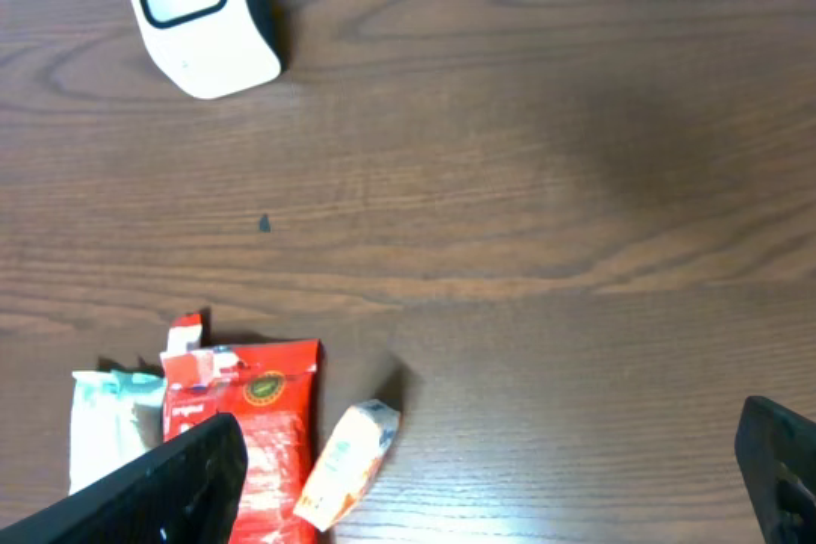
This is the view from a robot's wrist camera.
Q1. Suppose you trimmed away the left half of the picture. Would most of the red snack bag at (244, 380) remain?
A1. No

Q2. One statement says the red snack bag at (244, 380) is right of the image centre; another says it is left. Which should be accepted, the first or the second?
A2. The second

